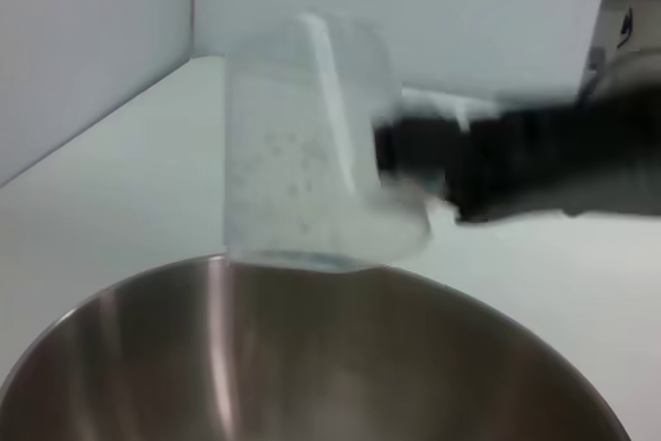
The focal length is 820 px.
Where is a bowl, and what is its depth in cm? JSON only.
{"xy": [209, 356], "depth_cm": 38.6}
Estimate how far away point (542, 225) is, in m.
0.59
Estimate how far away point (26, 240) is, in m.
0.55
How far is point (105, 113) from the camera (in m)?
0.75
